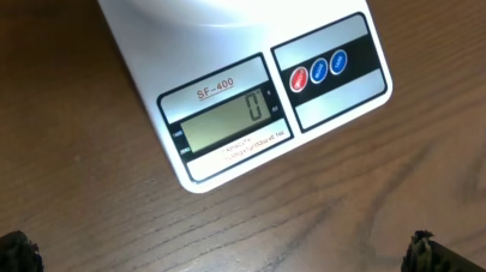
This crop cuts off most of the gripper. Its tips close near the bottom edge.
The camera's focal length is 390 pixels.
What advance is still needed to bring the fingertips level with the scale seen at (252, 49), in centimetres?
15.3
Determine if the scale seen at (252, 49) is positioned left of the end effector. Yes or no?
no
